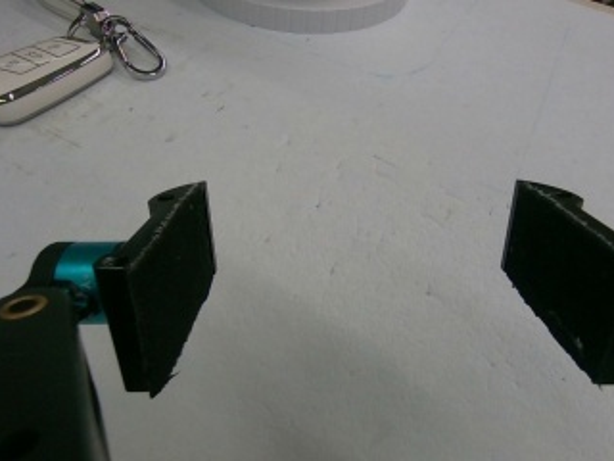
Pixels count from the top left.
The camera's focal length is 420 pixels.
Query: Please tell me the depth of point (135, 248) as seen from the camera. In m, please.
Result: 0.076
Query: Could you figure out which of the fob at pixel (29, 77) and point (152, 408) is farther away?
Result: fob at pixel (29, 77)
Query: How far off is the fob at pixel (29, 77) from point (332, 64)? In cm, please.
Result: 15.6
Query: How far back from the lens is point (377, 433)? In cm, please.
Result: 12.6
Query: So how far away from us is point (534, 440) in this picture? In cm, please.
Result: 12.6
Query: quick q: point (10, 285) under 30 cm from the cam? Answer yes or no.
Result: Yes
